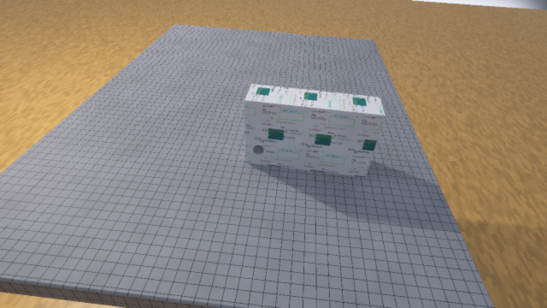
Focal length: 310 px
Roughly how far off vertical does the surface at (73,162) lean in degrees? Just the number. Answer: 90
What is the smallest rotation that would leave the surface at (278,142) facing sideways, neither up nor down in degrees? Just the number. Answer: 0
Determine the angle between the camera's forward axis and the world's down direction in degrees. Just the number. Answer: 51
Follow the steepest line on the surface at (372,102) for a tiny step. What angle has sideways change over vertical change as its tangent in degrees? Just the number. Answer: 90
